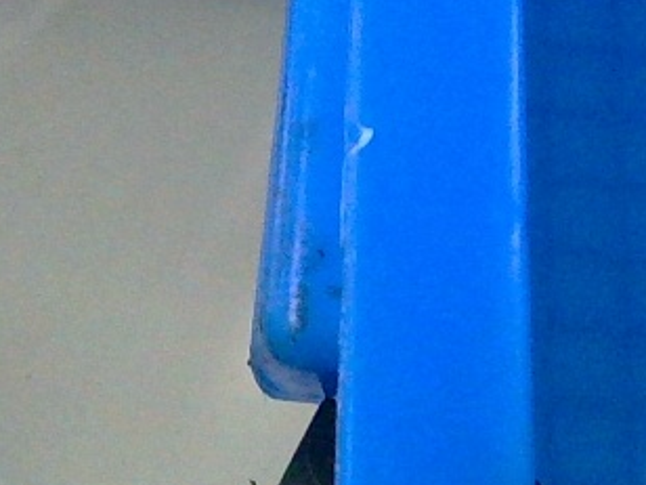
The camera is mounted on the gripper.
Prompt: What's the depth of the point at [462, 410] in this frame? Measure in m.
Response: ~0.071 m

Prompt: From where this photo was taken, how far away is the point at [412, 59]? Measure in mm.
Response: ~74 mm

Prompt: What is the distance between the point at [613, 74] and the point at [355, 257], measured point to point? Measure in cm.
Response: ~20.9 cm

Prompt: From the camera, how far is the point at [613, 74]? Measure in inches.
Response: ~10.0 in

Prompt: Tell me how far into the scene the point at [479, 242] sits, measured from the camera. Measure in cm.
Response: ~7.0 cm

